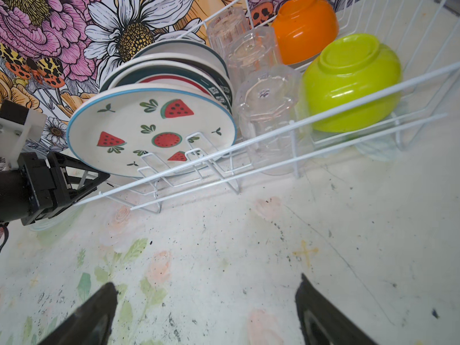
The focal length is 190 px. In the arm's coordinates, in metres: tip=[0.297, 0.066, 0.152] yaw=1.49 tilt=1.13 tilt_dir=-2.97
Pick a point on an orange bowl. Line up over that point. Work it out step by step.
Orange bowl: pixel (305, 26)
Spot straight below the gripper: (268, 309)
Offset right in the picture ≈ 0.136 m
Offset up in the picture ≈ 0.342 m
Picture right, in the arm's axes = (cos(yaw), sin(yaw)) = (cos(1.49), sin(1.49)) = (0.081, 0.997)
Picture up, in the arm's axes = (-sin(yaw), cos(yaw)) = (-0.997, 0.081)
Move = offset right * picture right + offset up * picture up = 0.136 * (0.081, 0.997) + 0.342 * (-0.997, 0.081) = (-0.330, 0.163) m
Target = tip + move = (0.297, 0.066) + (-0.330, 0.163) = (-0.033, 0.229) m
Length of the move = sqrt((-0.330)^2 + 0.163^2) = 0.368 m
Lined up already (within 0.02 m)? 0.368 >= 0.02, so no
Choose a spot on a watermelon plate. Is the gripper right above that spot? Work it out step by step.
Watermelon plate: pixel (150, 131)
Spot straight below the gripper: (268, 309)
Offset right in the picture ≈ -0.089 m
Offset up in the picture ≈ 0.177 m
Picture right, in the arm's axes = (cos(yaw), sin(yaw)) = (cos(1.49), sin(1.49)) = (0.081, 0.997)
Picture up, in the arm's axes = (-sin(yaw), cos(yaw)) = (-0.997, 0.081)
Move = offset right * picture right + offset up * picture up = -0.089 * (0.081, 0.997) + 0.177 * (-0.997, 0.081) = (-0.184, -0.074) m
Target = tip + move = (0.297, 0.066) + (-0.184, -0.074) = (0.113, -0.008) m
Length of the move = sqrt((-0.184)^2 + (-0.074)^2) = 0.198 m
Lined up (within 0.02 m)? 0.198 >= 0.02, so no
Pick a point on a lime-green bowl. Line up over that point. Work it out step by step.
Lime-green bowl: pixel (350, 83)
Spot straight below the gripper: (268, 309)
Offset right in the picture ≈ 0.136 m
Offset up in the picture ≈ 0.186 m
Picture right, in the arm's axes = (cos(yaw), sin(yaw)) = (cos(1.49), sin(1.49)) = (0.081, 0.997)
Picture up, in the arm's axes = (-sin(yaw), cos(yaw)) = (-0.997, 0.081)
Move = offset right * picture right + offset up * picture up = 0.136 * (0.081, 0.997) + 0.186 * (-0.997, 0.081) = (-0.174, 0.151) m
Target = tip + move = (0.297, 0.066) + (-0.174, 0.151) = (0.123, 0.217) m
Length of the move = sqrt((-0.174)^2 + 0.151^2) = 0.230 m
Lined up already (within 0.02 m)? 0.230 >= 0.02, so no
